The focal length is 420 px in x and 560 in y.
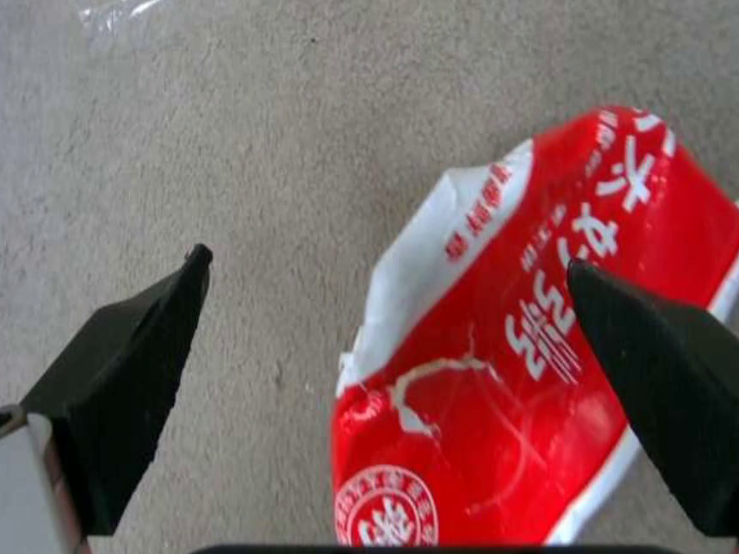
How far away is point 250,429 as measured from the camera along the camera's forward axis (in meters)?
0.19

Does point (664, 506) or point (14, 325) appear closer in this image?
point (664, 506)

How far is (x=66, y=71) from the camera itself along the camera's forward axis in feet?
0.90

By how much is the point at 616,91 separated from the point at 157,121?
0.23 m

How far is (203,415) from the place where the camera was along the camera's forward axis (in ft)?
0.65

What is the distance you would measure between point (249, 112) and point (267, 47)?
2.8cm

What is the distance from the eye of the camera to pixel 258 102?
0.712ft

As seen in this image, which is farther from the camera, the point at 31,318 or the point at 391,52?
the point at 31,318

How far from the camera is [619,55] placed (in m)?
0.17

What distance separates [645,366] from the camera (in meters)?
0.09

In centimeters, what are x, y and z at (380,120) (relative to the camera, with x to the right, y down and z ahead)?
(0.5, -5.4, 19.3)

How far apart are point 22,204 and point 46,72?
70 millimetres

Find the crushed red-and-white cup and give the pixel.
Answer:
(538, 348)

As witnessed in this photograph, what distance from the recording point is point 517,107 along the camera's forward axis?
17.5 cm

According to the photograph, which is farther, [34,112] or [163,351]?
[34,112]

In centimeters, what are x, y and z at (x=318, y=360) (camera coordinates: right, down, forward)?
(-2.3, 2.8, 18.5)

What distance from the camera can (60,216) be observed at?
0.25 m

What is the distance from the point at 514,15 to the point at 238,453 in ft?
0.62
